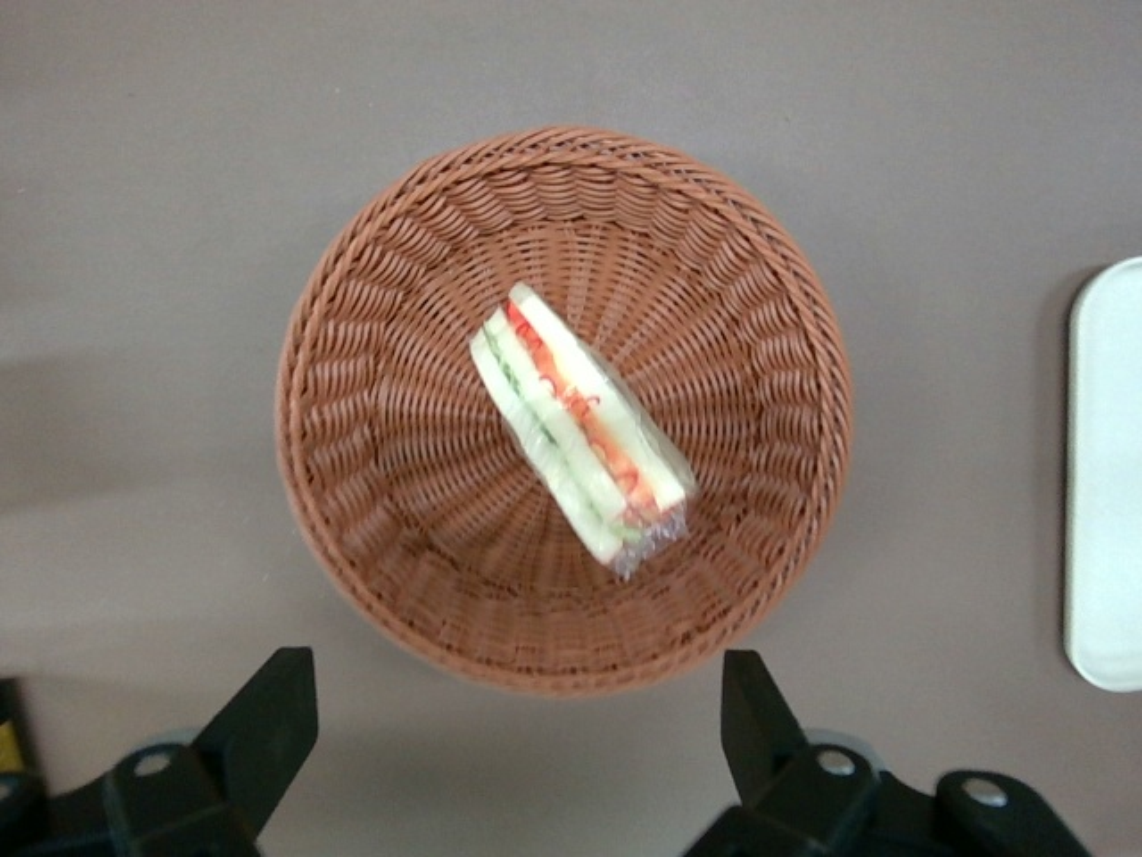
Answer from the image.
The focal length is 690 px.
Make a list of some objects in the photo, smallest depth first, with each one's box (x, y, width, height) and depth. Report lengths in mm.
- wrapped sandwich: [471, 284, 225, 294], 286 mm
- brown wicker basket: [277, 127, 574, 569], 401 mm
- white plastic tray: [1065, 257, 77, 434], 428 mm

